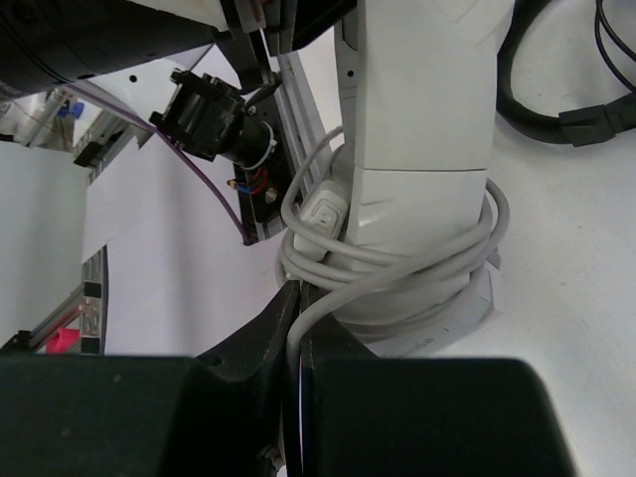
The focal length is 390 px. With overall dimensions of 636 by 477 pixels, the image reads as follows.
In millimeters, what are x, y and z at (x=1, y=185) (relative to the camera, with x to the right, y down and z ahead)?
(-1750, -326, 2124)

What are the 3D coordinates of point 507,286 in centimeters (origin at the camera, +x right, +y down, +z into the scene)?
(14.1, 3.2, 28.9)

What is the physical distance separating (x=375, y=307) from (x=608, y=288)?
0.683 ft

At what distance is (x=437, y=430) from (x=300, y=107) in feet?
1.681

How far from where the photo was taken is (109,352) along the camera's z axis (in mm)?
667

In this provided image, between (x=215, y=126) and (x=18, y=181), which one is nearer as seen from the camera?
(x=215, y=126)

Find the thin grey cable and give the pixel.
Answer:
(397,262)

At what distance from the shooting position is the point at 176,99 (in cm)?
38.4

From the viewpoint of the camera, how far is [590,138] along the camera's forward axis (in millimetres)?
251

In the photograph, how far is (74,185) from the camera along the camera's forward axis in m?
2.488

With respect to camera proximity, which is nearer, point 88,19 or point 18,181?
point 88,19

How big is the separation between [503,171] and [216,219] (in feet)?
1.251

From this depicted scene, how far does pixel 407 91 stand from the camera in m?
0.111

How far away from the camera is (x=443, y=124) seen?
0.368ft

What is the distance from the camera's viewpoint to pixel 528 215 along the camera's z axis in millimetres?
292

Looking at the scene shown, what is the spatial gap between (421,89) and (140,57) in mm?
97

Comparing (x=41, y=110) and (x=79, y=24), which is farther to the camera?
(x=41, y=110)

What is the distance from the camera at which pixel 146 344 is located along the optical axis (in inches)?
23.41
